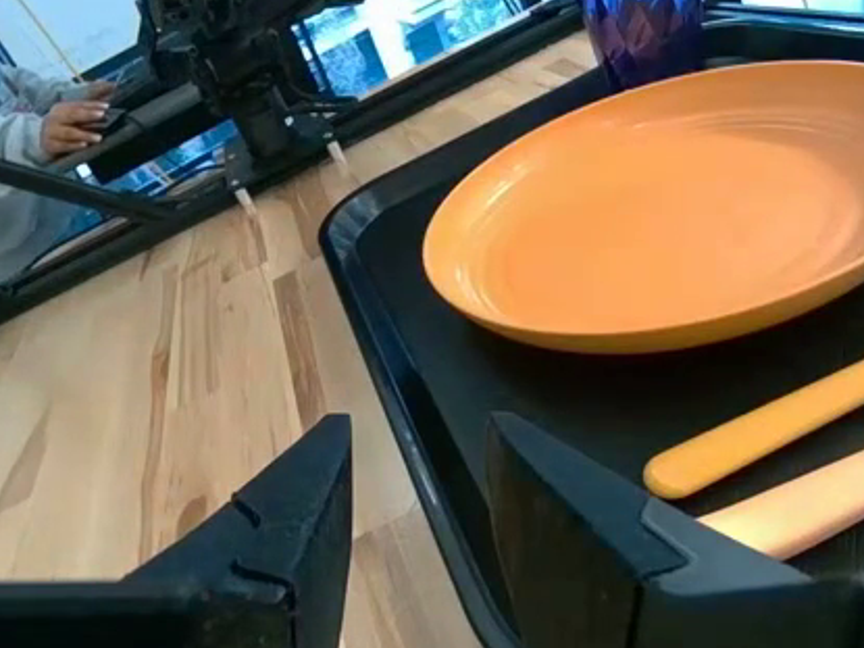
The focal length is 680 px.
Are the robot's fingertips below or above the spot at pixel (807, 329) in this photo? below
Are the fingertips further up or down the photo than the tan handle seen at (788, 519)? up
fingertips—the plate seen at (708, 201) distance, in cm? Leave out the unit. 31.6
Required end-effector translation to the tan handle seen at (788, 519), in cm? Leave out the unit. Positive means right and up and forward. 11.7, -7.0, 7.2
